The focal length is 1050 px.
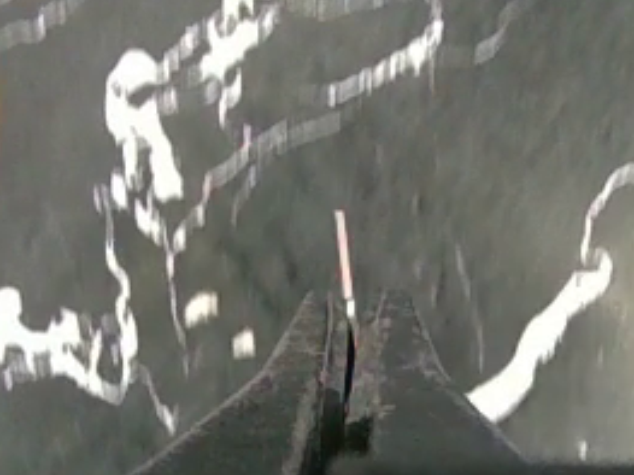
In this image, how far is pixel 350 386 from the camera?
0.355 ft

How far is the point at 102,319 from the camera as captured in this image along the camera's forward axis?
0.222m

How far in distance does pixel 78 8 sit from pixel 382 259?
8.8cm

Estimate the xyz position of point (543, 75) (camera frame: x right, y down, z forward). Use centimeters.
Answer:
(4.6, -3.3, 20.6)

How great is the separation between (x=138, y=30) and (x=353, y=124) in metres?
0.052

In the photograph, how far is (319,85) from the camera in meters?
0.217

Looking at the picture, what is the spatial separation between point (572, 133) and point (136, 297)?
0.095 meters

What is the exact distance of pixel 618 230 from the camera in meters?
0.199

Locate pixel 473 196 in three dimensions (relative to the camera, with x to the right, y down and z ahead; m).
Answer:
(0.032, -0.008, 0.207)

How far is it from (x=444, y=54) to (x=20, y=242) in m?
0.098

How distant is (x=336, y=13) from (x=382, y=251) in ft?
0.168

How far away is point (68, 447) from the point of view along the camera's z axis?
0.723 feet

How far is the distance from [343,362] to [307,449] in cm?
2.7

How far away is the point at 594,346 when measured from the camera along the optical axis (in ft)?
0.649

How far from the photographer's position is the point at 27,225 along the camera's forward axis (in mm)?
229

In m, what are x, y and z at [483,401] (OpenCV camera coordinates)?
(0.033, 0.032, 0.202)

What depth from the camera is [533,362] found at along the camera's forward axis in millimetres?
200

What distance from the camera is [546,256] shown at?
20.2 centimetres
